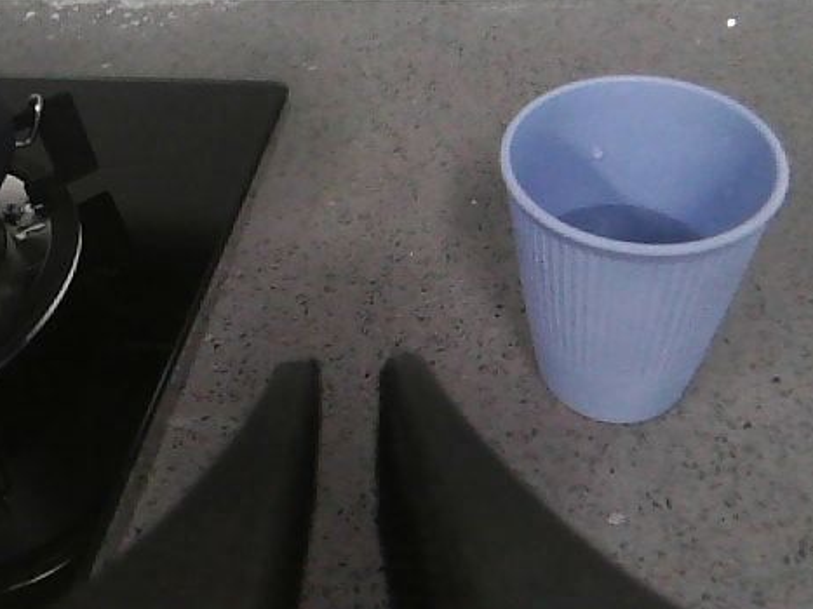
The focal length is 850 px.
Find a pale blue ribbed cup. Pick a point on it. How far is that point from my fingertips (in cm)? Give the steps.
Where the fingertips would meet: pixel (368, 421), depth ≈ 11.7 cm
Pale blue ribbed cup: pixel (648, 181), depth ≈ 29.2 cm
Forward = object depth - fingertip depth = 29.2 - 11.7 = 17.5 cm
Right of the fingertips ≈ 10.0 cm
Down from the fingertips ≈ -3.4 cm
Straight-line distance = sqrt(forward^2 + right^2 + down^2) = sqrt(17.5^2 + 10.0^2 + (-3.4)^2) = 20.4 cm
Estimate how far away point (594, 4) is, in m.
0.517
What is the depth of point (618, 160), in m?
0.296
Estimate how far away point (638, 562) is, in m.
0.097
